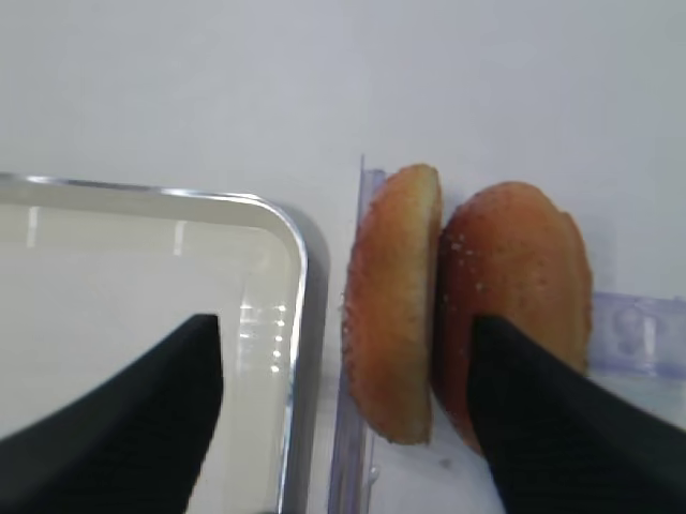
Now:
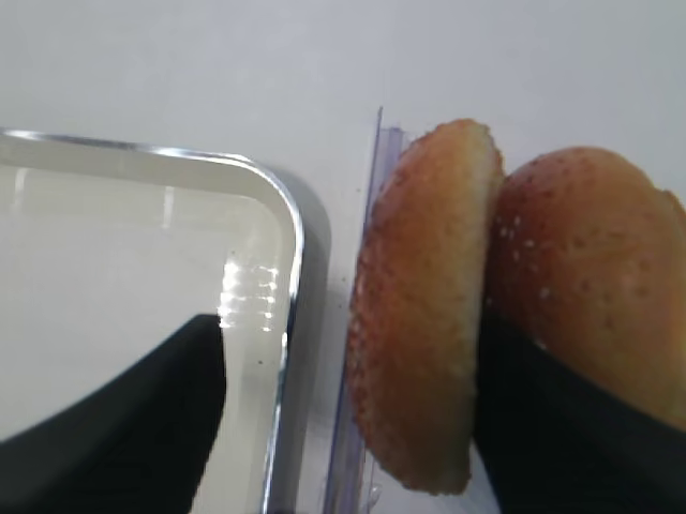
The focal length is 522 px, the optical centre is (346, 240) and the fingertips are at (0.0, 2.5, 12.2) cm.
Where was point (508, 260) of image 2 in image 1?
[456, 265]
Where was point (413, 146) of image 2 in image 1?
[382, 184]
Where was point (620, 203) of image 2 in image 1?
[526, 222]
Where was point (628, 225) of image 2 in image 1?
[532, 236]
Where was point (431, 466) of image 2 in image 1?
[402, 414]
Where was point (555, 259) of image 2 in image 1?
[485, 262]
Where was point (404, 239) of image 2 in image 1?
[374, 250]
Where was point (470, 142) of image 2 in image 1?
[420, 181]
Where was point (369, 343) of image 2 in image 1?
[354, 327]
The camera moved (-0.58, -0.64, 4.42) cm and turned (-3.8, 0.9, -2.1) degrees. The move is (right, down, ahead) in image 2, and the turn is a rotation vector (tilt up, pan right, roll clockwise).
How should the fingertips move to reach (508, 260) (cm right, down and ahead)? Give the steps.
In image 1: (456, 265)
Lens distortion: small
With the camera's turn undone = (456, 265) rotated by (3.8, -0.9, 2.1) degrees = (447, 234)
Shift in x = 447 - 508 = -61 px
Pixels from centre = 447 - 346 = 101 px
Depth = (focal length * move right - pixels from centre * move ahead) / shift = (522 * (-0.58) - 101 * 4.42) / (-61) = (-302.76 - 446.42) / (-61) = -749.18 / (-61) = 12.3 cm
Right of the camera = (x - centre x) * depth / focal length = (508 - 346) * 12.3 / 522 = 3.8 cm
Down from the camera = (y - centre y) * depth / focal length = (260 - 240) * 12.3 / 522 = 0.5 cm
From the fingertips = (right, down, depth) - fingertips = (3.8, 0.5, 12.3) - (0.0, 2.5, 12.2) = (3.8, -2.0, 0.1) cm
Would the fingertips close on that exact spot? no
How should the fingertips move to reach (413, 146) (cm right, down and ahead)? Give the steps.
In image 1: (382, 184)
Lens distortion: small
With the camera's turn undone = (382, 184) rotated by (3.8, -0.9, 2.1) degrees = (377, 150)
Shift in x = 377 - 413 = -36 px
Pixels from centre = 377 - 346 = 31 px
Depth = (focal length * move right - pixels from centre * move ahead) / shift = (522 * (-0.58) - 31 * 4.42) / (-36) = (-302.76 - 137.02) / (-36) = -439.78 / (-36) = 12.2 cm
Right of the camera = (x - centre x) * depth / focal length = (413 - 346) * 12.2 / 522 = 1.6 cm
Down from the camera = (y - centre y) * depth / focal length = (146 - 240) * 12.2 / 522 = -2.2 cm
From the fingertips = (right, down, depth) - fingertips = (1.6, -2.2, 12.2) - (0.0, 2.5, 12.2) = (1.6, -4.7, 0.0) cm
Would the fingertips close on that exact spot? no
